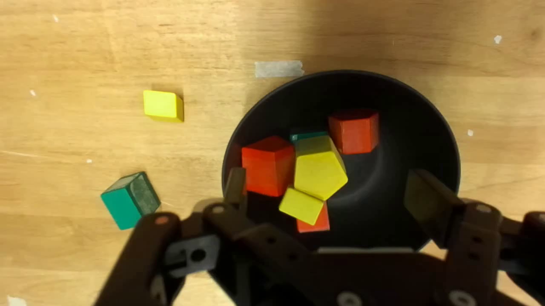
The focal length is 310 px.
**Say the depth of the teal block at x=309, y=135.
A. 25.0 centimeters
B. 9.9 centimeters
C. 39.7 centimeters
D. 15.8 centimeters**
A. 25.0 centimeters

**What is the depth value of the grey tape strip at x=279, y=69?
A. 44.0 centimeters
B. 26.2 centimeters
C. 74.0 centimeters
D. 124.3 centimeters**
B. 26.2 centimeters

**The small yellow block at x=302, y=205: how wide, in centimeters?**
2.0 centimeters.

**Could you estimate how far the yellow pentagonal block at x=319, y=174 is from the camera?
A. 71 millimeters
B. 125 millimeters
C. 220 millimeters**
C. 220 millimeters

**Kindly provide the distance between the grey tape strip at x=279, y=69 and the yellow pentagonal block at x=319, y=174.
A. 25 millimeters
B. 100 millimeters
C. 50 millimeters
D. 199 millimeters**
B. 100 millimeters

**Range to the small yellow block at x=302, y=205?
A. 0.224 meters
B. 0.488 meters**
A. 0.224 meters

